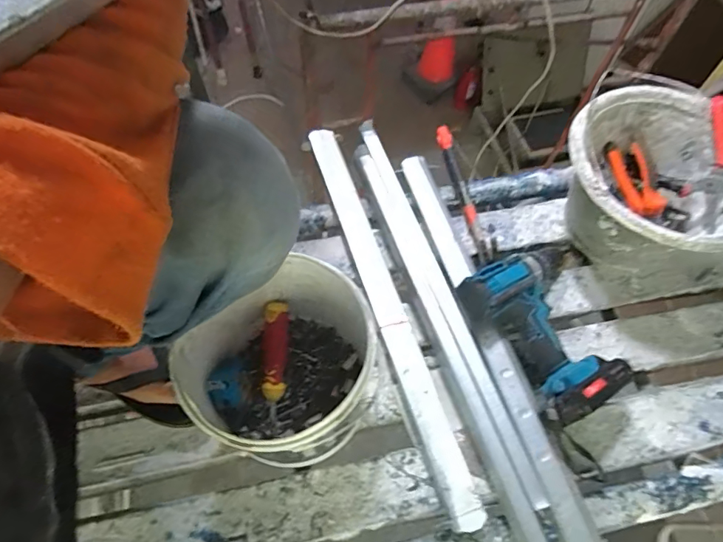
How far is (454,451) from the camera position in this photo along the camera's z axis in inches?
21.38

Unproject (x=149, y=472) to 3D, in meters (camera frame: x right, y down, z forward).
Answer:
(-0.245, 0.233, 0.548)

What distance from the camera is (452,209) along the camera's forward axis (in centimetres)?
72.0

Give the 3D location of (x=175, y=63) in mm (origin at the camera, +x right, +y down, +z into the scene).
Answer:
(-90, -100, 230)

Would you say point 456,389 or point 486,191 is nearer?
point 456,389

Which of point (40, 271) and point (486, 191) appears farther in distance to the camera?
point (486, 191)

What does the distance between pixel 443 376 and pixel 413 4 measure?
3.457 feet

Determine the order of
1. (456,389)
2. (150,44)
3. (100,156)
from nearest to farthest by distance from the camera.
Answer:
1. (100,156)
2. (150,44)
3. (456,389)

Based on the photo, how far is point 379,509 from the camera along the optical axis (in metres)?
0.52

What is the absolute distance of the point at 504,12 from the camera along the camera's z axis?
1.34 m

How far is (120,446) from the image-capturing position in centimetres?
55.6

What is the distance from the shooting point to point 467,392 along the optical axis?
55.8 cm

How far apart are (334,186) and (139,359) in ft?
1.18

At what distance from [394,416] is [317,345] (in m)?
0.13

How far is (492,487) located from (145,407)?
416 mm

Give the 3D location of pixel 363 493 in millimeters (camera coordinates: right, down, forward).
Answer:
(3, 251, 531)

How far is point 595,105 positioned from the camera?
624mm

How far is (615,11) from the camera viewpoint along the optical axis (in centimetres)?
146.1

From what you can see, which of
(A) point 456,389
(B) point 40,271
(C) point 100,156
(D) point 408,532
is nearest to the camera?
(B) point 40,271

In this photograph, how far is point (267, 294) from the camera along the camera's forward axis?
537mm

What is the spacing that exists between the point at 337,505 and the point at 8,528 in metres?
0.38

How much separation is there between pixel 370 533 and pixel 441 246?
377 millimetres

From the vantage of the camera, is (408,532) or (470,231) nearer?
(408,532)
